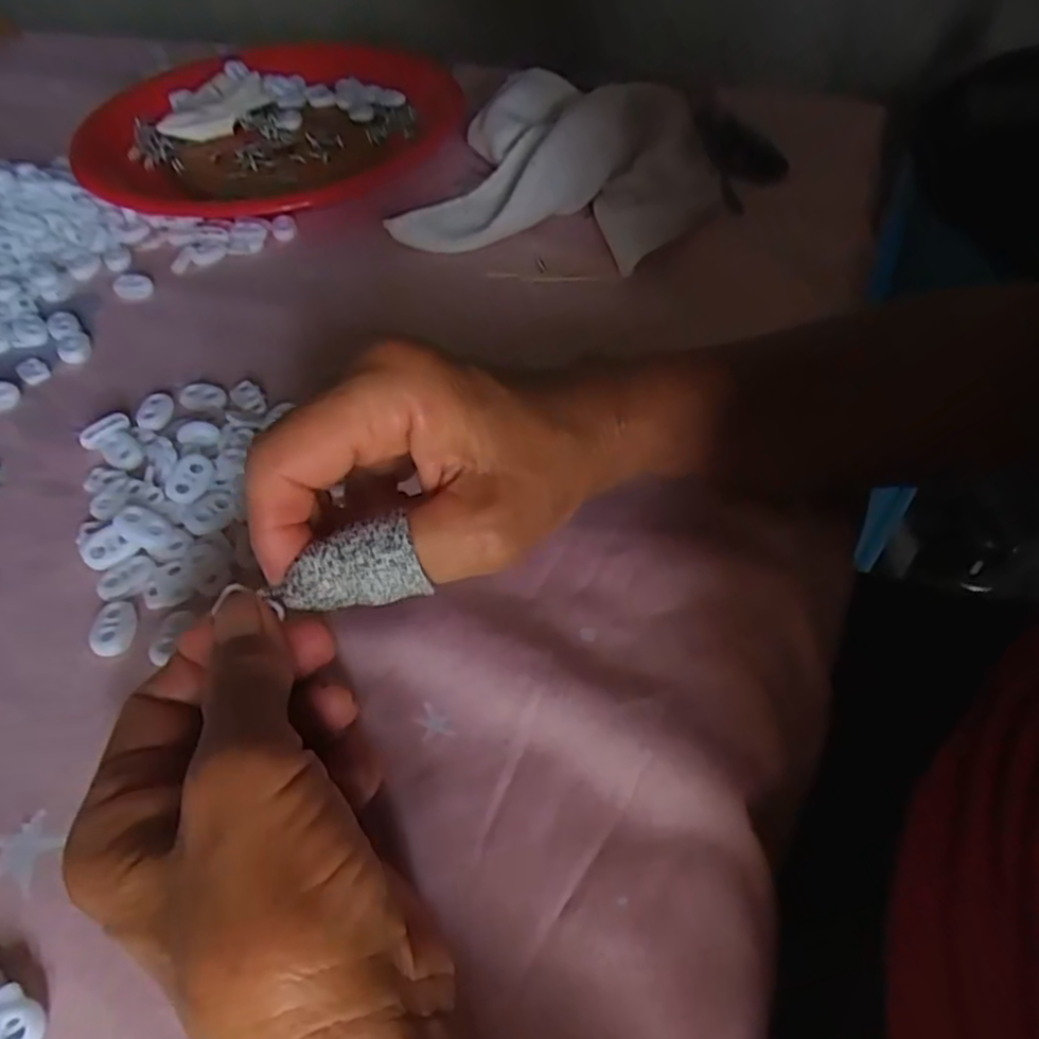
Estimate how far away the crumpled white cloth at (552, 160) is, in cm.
43.8
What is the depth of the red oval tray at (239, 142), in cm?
53.1
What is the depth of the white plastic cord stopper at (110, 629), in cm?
27.9
